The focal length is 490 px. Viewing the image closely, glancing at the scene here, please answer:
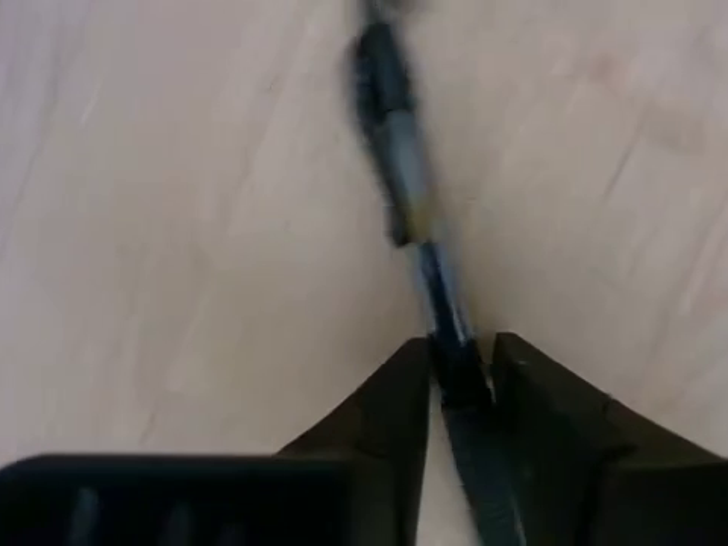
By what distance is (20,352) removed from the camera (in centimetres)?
10.7

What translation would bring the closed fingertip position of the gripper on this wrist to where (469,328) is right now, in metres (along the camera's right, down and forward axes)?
(-0.002, -0.011, -0.022)

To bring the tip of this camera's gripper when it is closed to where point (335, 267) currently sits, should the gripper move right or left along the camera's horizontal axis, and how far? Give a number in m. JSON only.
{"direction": "left", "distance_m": 0.025}

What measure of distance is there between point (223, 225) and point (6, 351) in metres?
0.054

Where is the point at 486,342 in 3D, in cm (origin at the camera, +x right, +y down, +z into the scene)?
(2.2, 1.2, 8.7)

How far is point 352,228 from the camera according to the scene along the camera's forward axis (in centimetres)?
8.9

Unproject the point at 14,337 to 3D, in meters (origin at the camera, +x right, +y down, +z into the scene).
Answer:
(-0.071, 0.013, 0.107)

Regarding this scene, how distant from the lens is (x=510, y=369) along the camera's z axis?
82 millimetres

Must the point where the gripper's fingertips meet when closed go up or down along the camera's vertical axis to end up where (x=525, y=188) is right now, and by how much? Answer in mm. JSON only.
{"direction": "up", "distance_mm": 35}

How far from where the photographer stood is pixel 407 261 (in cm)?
8.8

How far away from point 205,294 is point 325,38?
5.3cm

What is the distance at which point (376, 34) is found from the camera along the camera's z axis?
0.276 feet

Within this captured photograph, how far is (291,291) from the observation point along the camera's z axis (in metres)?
0.095

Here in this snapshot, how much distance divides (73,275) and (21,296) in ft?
0.041

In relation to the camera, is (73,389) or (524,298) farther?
(73,389)

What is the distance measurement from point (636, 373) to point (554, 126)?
0.154ft

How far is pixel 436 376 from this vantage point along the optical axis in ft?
0.291

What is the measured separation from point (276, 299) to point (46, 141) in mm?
54

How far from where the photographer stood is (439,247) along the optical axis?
0.084m

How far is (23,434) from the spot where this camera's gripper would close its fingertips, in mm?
92

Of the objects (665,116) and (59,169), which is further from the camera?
(59,169)

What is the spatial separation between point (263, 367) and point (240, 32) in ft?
0.204

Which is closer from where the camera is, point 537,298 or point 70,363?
point 537,298

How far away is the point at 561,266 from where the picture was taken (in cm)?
8.3

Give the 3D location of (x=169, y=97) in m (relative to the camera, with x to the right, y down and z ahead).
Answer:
(-0.036, -0.033, 0.095)
